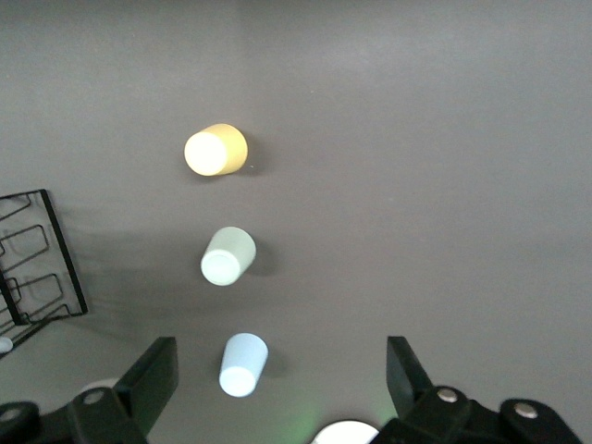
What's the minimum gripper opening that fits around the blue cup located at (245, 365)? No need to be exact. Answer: 69 millimeters
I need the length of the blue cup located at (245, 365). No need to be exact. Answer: 108 millimeters
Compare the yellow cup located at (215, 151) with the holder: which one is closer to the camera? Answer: the yellow cup
